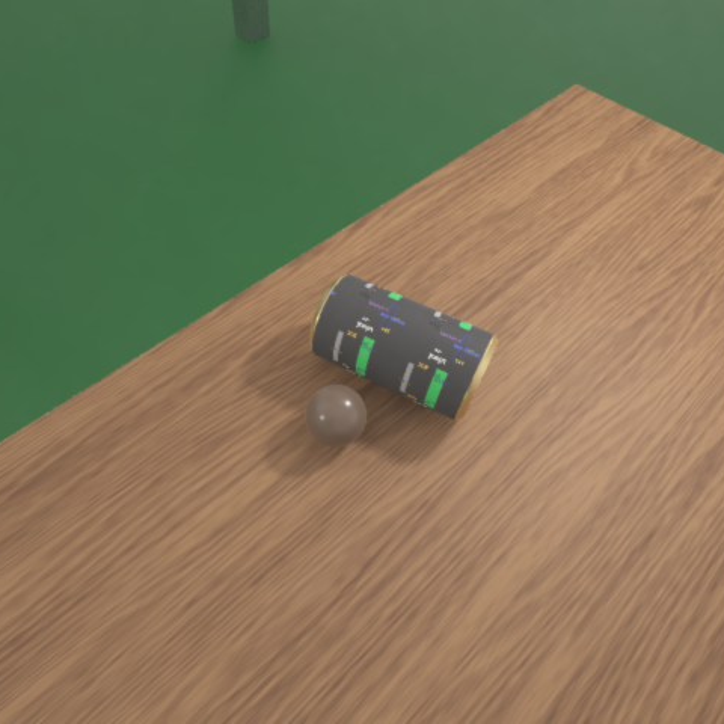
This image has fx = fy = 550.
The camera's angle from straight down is 35 degrees.
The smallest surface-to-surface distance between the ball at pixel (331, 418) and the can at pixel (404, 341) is 1.5 centimetres.
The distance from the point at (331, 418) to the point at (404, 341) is 7.1 centimetres.
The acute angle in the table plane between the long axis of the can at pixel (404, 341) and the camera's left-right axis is 27 degrees.
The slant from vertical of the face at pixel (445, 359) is 60 degrees.
